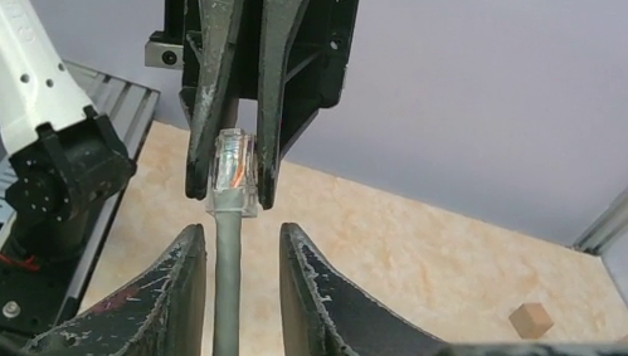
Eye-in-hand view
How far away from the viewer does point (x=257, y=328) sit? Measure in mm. That's 536 millimetres.
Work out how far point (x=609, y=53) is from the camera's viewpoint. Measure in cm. It's roughly 73.1 centimetres from the lens.
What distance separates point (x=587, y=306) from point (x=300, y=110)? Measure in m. I get 0.717 metres.
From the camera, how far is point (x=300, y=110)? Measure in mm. About 198 millimetres.
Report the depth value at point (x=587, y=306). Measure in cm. I'd say 77.8 centimetres.
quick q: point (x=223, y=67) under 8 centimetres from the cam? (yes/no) no
